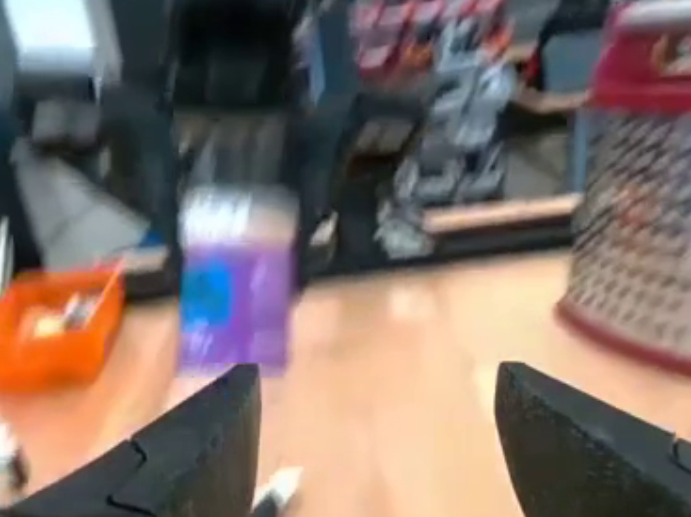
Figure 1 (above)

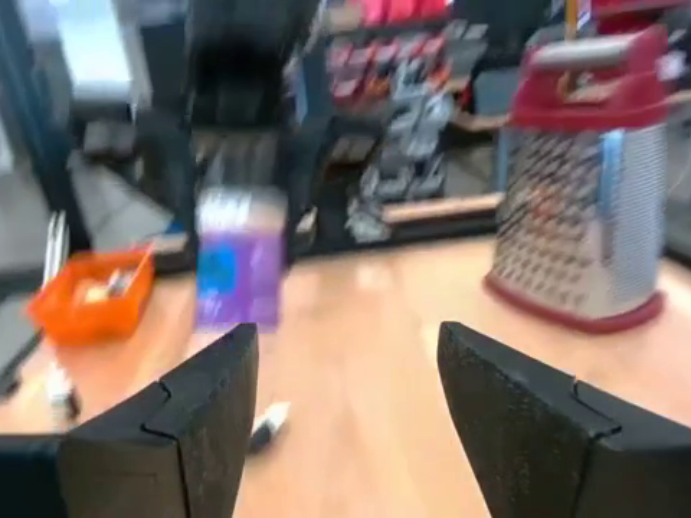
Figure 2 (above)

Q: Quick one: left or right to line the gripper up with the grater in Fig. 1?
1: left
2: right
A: 2
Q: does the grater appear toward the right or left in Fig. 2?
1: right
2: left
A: 1
